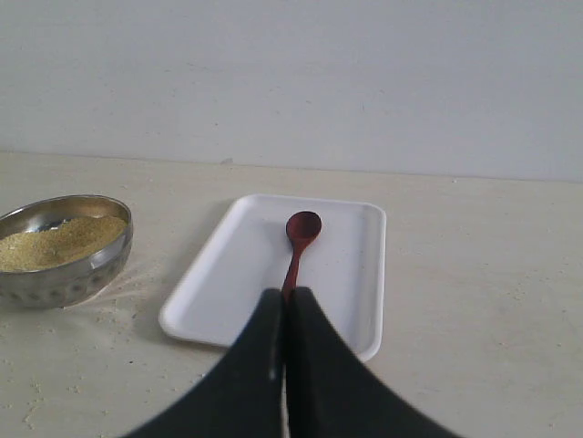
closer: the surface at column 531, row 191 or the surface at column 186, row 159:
The surface at column 531, row 191
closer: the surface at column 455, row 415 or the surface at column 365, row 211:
The surface at column 455, row 415
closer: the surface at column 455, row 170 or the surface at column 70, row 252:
The surface at column 70, row 252
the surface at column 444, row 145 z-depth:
25.6in
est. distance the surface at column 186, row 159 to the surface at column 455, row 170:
16.5in
